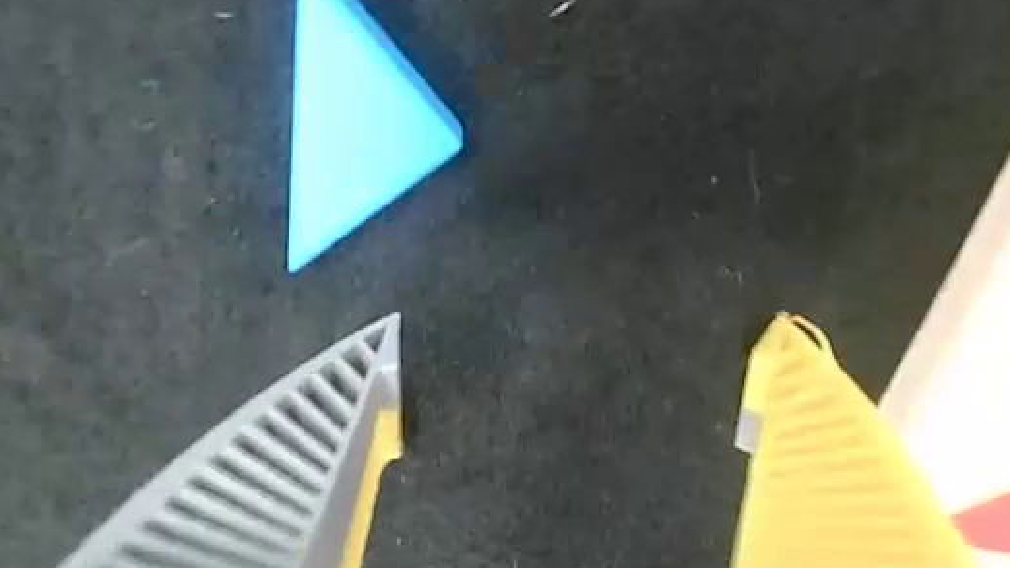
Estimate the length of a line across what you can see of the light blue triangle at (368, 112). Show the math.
Actual size ~ 2.3 cm
Opposite edges: (291, 111), (454, 115)
Size in pixels = sqrt((454 - 291)**2 + (115 - 111)**2) = 163 px
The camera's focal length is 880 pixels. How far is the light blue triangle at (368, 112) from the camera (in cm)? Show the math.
Depth = focal length * actual size / size in pixels = 880 * 2.3 / 163 = 12.4 cm
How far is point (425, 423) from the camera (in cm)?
15.5
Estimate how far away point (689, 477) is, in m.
0.162
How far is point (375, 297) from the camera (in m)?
0.143
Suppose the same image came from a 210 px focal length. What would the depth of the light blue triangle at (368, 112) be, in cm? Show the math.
Depth = focal length * actual size / size in pixels = 210 * 2.3 / 163 = 3.0 cm
